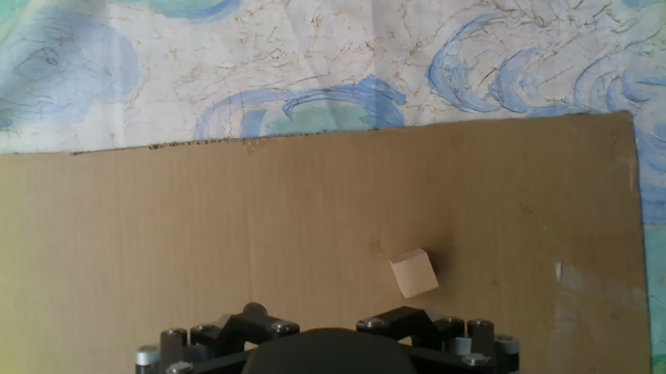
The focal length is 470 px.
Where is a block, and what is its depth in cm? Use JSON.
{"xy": [410, 264], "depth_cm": 39.1}
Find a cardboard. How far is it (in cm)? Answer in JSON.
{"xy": [158, 235], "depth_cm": 41.7}
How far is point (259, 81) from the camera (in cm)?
42.4
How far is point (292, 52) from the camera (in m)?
0.425
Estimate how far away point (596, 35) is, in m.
0.428
